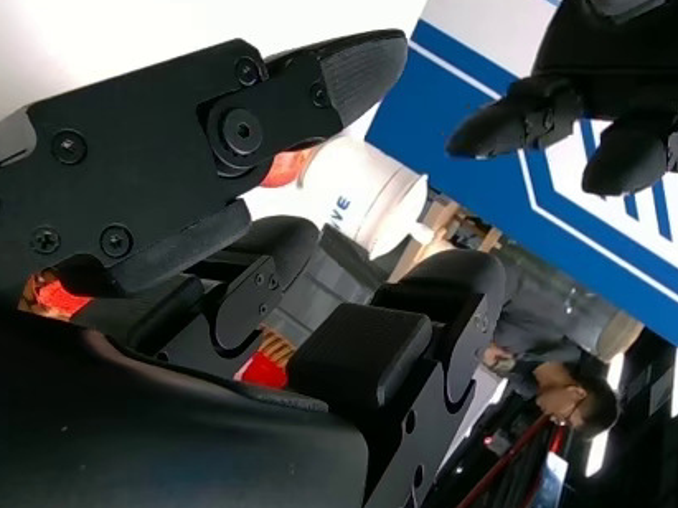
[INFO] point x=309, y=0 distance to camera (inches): 16.6
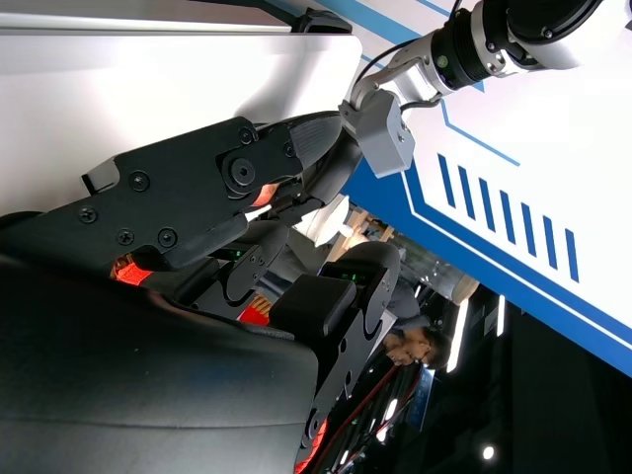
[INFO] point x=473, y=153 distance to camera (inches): 39.4
